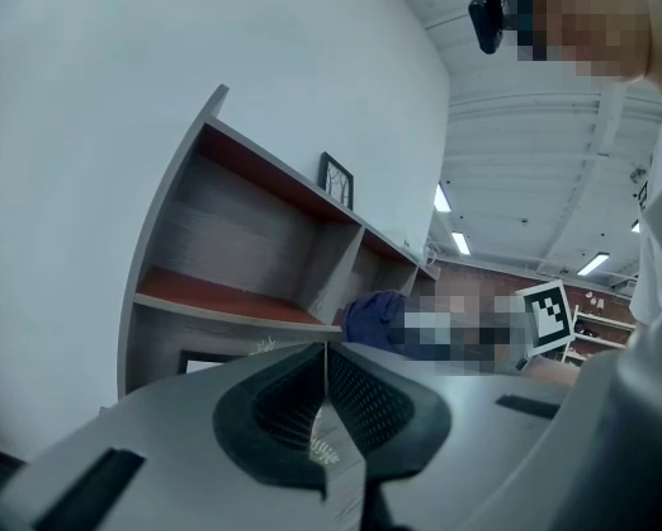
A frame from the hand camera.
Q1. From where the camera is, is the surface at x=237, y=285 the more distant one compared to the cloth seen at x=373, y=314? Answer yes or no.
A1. Yes

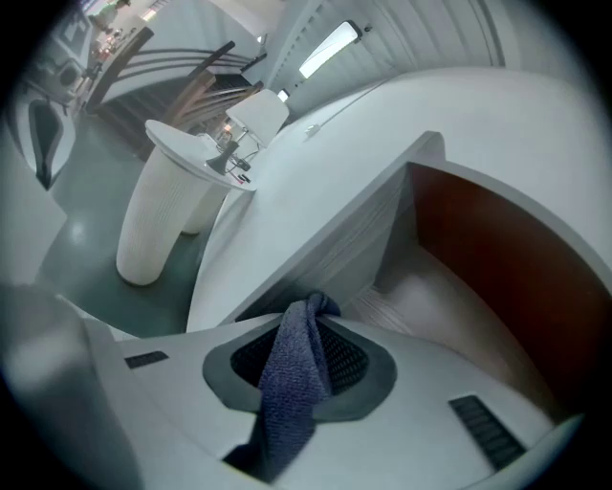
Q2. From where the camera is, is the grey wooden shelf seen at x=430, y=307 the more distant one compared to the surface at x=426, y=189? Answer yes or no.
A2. Yes

